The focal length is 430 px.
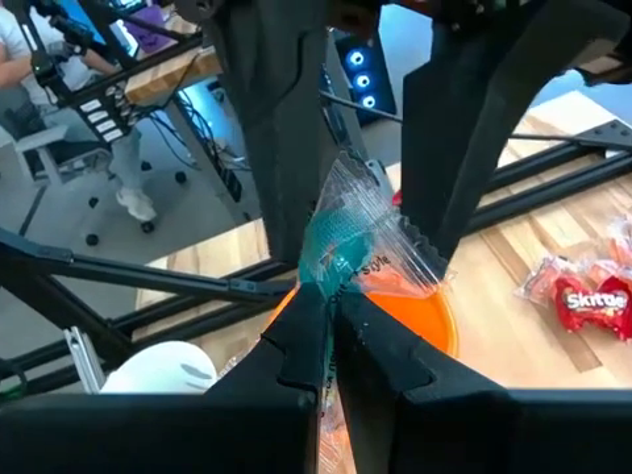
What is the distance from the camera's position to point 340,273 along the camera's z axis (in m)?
0.102

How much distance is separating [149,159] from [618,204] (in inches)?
97.48

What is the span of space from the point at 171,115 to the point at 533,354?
139.1cm

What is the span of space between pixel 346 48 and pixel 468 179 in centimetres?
202.3

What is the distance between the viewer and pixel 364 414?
7.5 cm

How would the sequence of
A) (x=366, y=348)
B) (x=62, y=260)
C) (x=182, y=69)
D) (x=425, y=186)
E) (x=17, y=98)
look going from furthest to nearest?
(x=17, y=98) > (x=182, y=69) > (x=62, y=260) > (x=425, y=186) > (x=366, y=348)

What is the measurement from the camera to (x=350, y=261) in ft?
0.340

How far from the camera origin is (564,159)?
57.7 centimetres

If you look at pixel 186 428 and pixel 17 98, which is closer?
pixel 186 428

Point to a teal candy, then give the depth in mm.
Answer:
[340, 250], 104 mm

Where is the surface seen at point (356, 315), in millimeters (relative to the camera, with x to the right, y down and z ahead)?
(8, 15, 86)

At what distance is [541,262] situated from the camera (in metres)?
0.501

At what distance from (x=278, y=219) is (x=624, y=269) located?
1.579 ft

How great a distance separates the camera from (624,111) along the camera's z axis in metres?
1.764

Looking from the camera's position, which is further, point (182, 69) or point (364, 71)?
point (364, 71)

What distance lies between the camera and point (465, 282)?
51.9cm

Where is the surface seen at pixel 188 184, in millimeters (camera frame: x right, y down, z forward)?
(-691, -283, 2300)

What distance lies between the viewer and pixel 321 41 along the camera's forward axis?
9.4 centimetres
